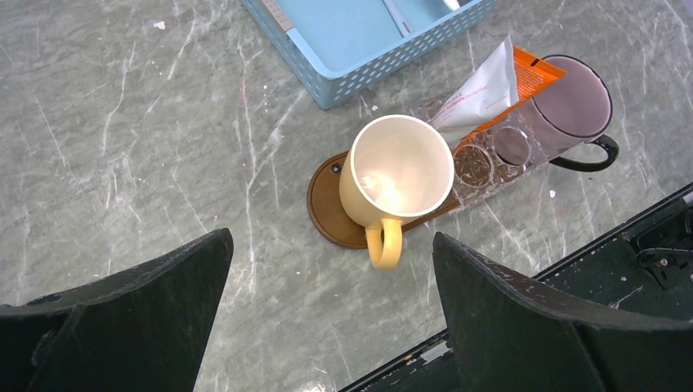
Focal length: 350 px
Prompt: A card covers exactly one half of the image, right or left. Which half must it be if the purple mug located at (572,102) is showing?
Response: left

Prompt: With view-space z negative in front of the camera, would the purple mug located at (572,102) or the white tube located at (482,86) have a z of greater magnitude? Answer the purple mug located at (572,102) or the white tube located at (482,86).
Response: the purple mug

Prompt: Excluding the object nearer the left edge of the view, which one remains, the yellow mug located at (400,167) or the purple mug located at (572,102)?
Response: the purple mug

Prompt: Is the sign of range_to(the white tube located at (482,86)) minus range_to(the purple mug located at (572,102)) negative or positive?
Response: negative

